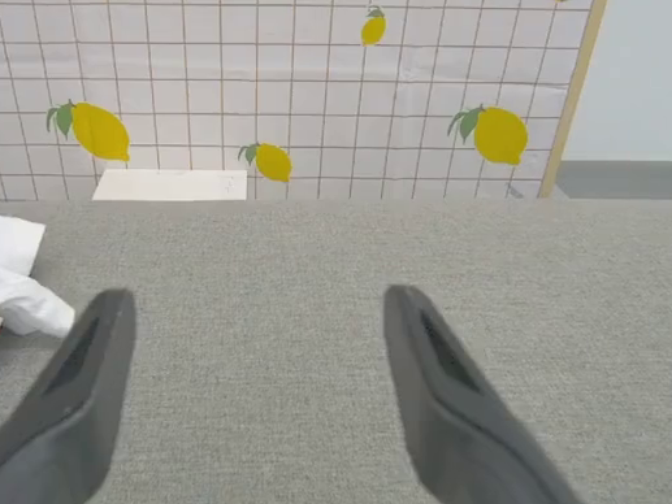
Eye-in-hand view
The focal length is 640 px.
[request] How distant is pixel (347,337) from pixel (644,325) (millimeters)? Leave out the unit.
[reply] 153
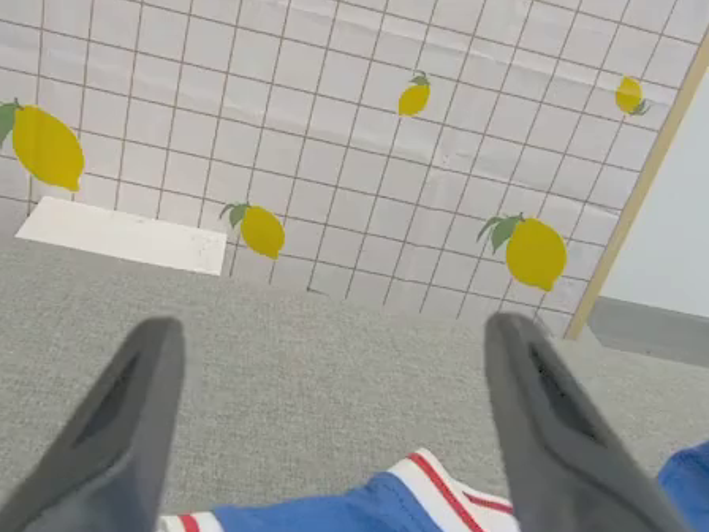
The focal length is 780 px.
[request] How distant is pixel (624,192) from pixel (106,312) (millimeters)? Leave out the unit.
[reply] 675
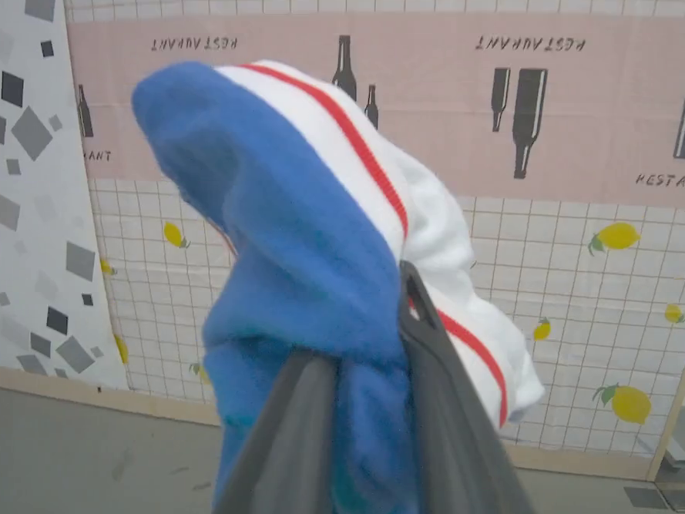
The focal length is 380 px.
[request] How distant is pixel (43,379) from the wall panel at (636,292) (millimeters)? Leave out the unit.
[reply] 1339
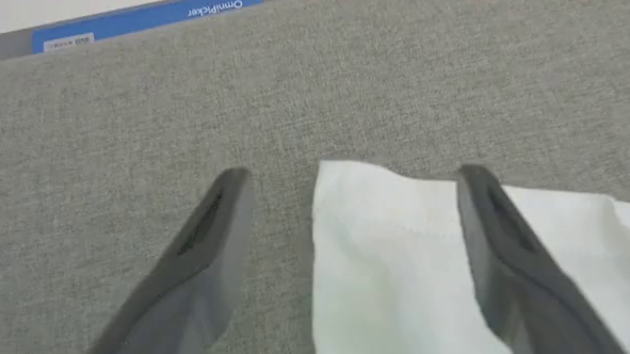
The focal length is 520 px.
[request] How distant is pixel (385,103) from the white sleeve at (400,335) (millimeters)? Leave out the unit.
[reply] 62
